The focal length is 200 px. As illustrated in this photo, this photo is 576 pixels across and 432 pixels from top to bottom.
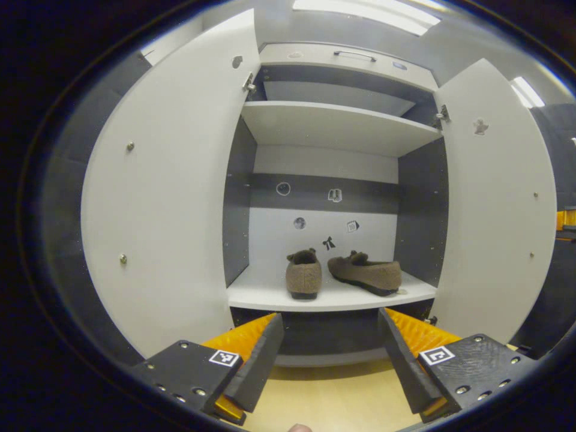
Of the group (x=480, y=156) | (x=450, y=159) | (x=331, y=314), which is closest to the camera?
(x=480, y=156)

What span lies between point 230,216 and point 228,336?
1.132ft

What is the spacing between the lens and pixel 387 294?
1.110 ft

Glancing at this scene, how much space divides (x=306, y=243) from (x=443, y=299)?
433 mm

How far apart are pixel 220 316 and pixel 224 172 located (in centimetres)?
29.6

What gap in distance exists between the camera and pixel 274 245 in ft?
1.912

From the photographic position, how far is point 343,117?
379 millimetres

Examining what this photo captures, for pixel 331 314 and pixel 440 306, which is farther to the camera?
pixel 331 314

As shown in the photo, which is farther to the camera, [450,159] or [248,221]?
[248,221]

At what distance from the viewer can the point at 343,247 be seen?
576 millimetres

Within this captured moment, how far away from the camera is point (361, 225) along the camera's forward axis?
57.1cm

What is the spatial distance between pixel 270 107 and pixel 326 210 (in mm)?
372

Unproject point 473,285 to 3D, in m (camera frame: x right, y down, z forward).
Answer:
(0.371, 0.171, 0.229)

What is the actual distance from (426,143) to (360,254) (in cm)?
41.8

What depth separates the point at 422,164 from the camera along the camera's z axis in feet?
1.477

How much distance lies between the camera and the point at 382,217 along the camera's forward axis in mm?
568

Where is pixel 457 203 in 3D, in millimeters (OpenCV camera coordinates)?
(384, -34, 312)

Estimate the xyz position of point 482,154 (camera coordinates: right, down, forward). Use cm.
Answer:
(39.9, -15.6, 22.5)

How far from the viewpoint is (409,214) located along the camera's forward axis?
0.507 meters

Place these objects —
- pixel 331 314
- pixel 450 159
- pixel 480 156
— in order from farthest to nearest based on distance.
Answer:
pixel 331 314
pixel 450 159
pixel 480 156

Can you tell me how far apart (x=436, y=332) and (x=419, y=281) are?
1.408ft

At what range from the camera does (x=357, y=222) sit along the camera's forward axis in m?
0.571

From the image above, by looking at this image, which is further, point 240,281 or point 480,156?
point 240,281
